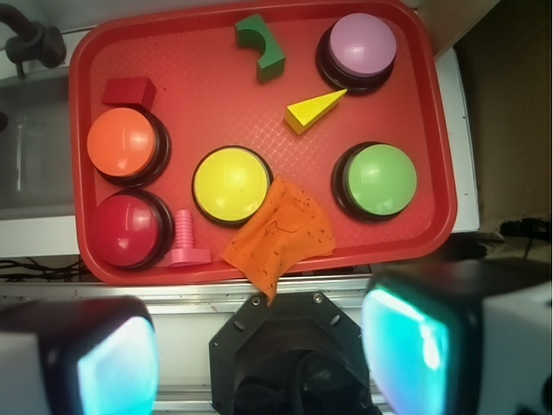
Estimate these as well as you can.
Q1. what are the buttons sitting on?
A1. A red plastic tray.

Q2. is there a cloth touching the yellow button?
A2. Yes, an orange cloth lies against its edge.

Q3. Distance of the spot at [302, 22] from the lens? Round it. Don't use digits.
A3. thirty-three centimetres

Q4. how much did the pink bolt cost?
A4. Can't tell from the photo.

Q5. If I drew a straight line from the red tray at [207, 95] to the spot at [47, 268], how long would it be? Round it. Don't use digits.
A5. twenty-seven centimetres

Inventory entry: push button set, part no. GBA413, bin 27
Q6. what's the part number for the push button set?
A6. The part number is GBA413.

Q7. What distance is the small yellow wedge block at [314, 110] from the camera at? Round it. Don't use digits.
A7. twenty-eight centimetres

